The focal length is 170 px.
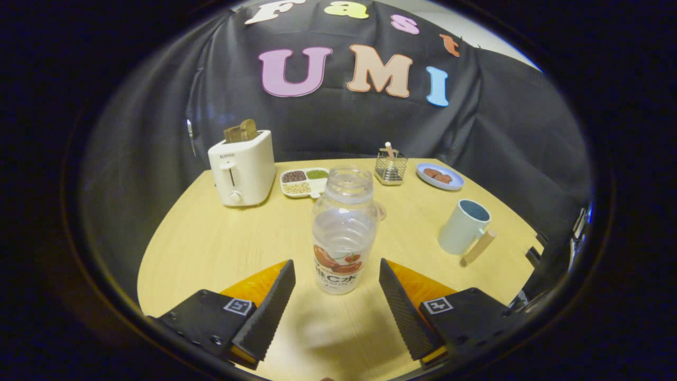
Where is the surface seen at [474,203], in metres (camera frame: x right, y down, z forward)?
(0.280, 0.016, 0.292)

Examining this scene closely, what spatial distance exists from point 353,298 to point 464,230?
0.233 meters

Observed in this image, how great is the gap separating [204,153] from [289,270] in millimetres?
818

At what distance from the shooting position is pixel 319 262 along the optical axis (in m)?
0.167

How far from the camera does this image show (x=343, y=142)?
30.93 inches

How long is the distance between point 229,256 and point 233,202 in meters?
0.165

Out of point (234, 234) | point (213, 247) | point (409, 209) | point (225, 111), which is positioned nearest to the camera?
point (213, 247)

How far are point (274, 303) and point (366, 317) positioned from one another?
16.6 centimetres

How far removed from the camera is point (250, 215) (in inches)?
13.77

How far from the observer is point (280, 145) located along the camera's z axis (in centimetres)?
71.8

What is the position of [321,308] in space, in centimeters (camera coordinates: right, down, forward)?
(-2.9, 17.6, 19.0)

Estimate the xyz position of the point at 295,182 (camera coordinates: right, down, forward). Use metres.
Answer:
(-0.131, -0.048, 0.468)

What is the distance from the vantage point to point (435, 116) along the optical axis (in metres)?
0.793

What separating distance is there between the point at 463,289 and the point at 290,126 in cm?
84.2

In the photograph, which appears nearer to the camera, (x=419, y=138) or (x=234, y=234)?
(x=234, y=234)

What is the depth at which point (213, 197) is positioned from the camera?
1.304 ft

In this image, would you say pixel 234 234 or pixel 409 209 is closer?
pixel 234 234

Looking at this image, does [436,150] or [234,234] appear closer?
[234,234]

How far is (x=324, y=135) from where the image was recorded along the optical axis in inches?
29.30

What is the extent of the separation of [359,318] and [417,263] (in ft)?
0.499

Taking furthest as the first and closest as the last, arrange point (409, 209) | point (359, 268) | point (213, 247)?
point (409, 209) → point (213, 247) → point (359, 268)

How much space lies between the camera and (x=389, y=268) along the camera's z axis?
0.125m

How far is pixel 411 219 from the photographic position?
38.4 cm
